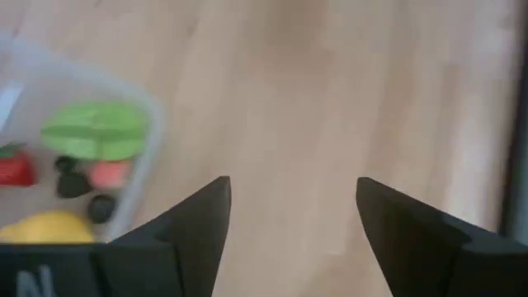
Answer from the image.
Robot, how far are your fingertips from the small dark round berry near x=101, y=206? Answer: 7.3 in.
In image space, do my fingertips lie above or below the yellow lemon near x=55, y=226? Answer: Above.
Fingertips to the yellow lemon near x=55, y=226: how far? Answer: 7.6 in.
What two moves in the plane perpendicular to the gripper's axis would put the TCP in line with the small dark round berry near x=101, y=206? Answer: Left 5.7 in, then down 2.7 in.
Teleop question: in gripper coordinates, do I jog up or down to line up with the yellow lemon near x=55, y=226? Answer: Down.
